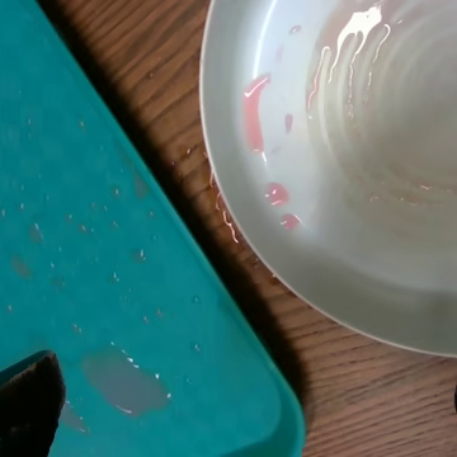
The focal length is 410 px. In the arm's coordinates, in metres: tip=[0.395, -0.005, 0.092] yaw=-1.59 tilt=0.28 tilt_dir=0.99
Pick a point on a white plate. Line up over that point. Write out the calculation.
White plate: at (441, 156)
Going straight down, the gripper lands at: (305, 258)
Error right in the image: about 0.049 m
Error up in the image: about 0.042 m
Image right, in the arm's axes = (cos(yaw), sin(yaw)) = (cos(-1.59), sin(-1.59)) = (-0.019, -1.000)
Image up, in the arm's axes = (-sin(yaw), cos(yaw)) = (1.000, -0.019)
Move = error right * image right + error up * image up = 0.049 * (-0.019, -1.000) + 0.042 * (1.000, -0.019) = (0.041, -0.050) m
New position = tip + move = (0.395, -0.005) + (0.041, -0.050) = (0.436, -0.055) m
Length of the move = sqrt(0.041^2 + (-0.050)^2) = 0.065 m
Lined up before moving (within 0.02 m)? 0.065 >= 0.02, so no
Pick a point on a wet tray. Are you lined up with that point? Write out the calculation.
Wet tray: at (28, 253)
Going straight down, the gripper lands at: (305, 258)
Error right in the image: about -0.156 m
Error up in the image: about -0.017 m
Image right, in the arm's axes = (cos(yaw), sin(yaw)) = (cos(-1.59), sin(-1.59)) = (-0.019, -1.000)
Image up, in the arm's axes = (-sin(yaw), cos(yaw)) = (1.000, -0.019)
Move = error right * image right + error up * image up = -0.156 * (-0.019, -1.000) + (-0.017) * (1.000, -0.019) = (-0.014, 0.156) m
New position = tip + move = (0.395, -0.005) + (-0.014, 0.156) = (0.381, 0.151) m
Length of the move = sqrt((-0.014)^2 + 0.156^2) = 0.157 m
Lined up (within 0.02 m)? 0.157 >= 0.02, so no
